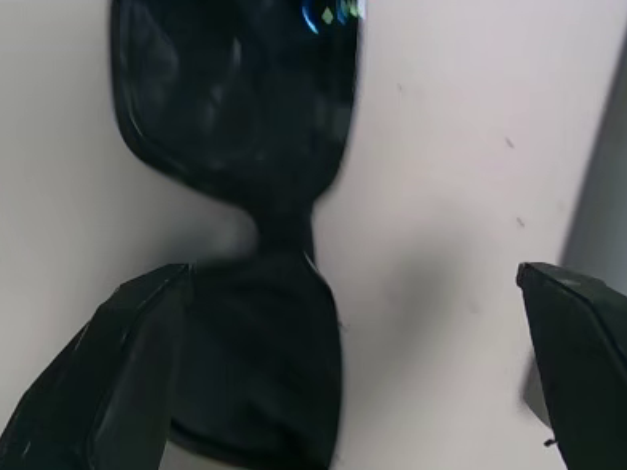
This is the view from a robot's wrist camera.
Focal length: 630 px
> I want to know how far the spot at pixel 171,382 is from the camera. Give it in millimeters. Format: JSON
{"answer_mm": 109}
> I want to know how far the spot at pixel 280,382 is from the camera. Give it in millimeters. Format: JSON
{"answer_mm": 165}
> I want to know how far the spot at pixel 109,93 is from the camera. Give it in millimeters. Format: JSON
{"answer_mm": 141}
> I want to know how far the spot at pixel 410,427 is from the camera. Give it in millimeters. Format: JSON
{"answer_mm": 203}
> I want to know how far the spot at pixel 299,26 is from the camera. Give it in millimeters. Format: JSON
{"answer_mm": 136}
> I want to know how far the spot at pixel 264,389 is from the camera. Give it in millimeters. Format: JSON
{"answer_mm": 165}
